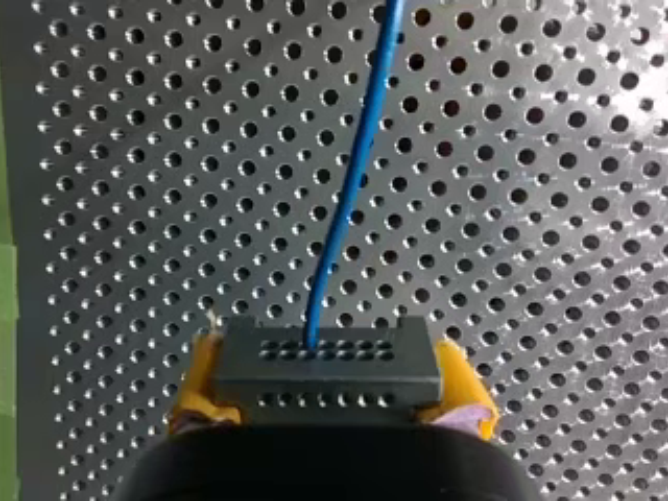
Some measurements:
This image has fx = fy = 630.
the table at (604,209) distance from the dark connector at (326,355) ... 25.0 centimeters
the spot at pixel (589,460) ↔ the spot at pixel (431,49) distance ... 25.0 centimeters
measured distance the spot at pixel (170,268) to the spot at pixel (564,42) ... 23.3 centimeters
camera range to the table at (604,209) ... 32.3 centimeters
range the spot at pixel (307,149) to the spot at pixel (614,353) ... 19.8 centimeters
